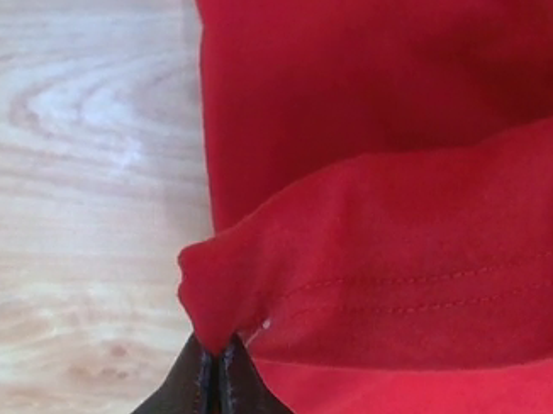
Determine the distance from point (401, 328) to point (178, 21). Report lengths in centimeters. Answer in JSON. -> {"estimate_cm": 10.9}
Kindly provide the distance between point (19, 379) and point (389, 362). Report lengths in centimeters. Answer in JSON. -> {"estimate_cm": 16.3}
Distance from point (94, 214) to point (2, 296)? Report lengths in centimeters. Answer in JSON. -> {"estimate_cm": 4.9}
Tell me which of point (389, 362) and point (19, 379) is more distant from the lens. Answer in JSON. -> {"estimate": "point (19, 379)"}
